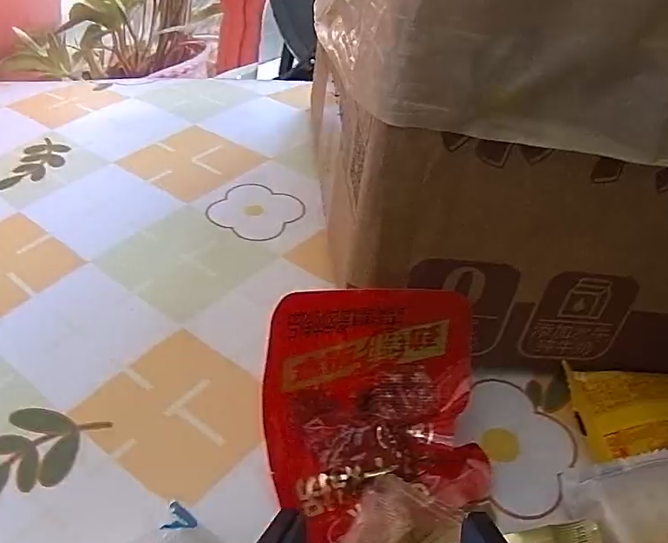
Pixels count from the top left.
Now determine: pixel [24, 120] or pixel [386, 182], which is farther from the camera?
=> pixel [24, 120]
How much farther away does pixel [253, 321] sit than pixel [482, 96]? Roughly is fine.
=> 0.08 meters
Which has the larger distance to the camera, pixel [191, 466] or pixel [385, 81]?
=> pixel [191, 466]
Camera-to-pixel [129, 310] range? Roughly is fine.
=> 0.23 meters
